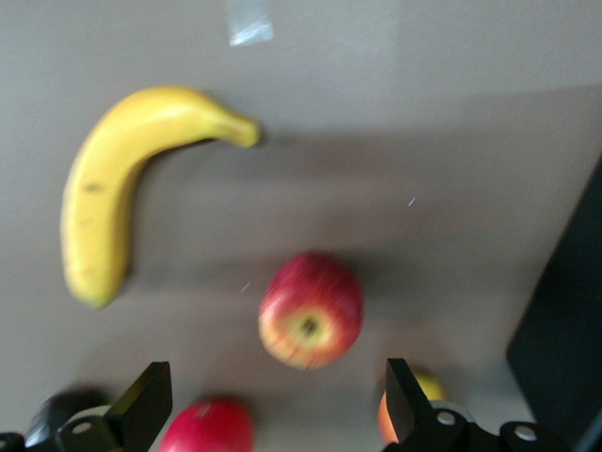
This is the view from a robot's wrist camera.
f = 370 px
Checking: how far is the small dark fruit at pixel (62, 410) from my camera right now? Measure in m. Format: JSON

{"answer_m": 0.311}

Checking: how far is the box wall at pixel (565, 349) from my camera right now? Measure in m. Format: JSON

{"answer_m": 0.230}

Checking: how far is the whole yellow banana at pixel (113, 179) from my camera right now? Measure in m. Format: JSON

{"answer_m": 0.233}

Checking: how far is the apple at pixel (310, 322) from my camera right now? Measure in m. Format: JSON

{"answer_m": 0.228}

Checking: how far is the spot at (506, 209) from my camera right now? Measure in m. Format: JSON

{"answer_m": 0.258}

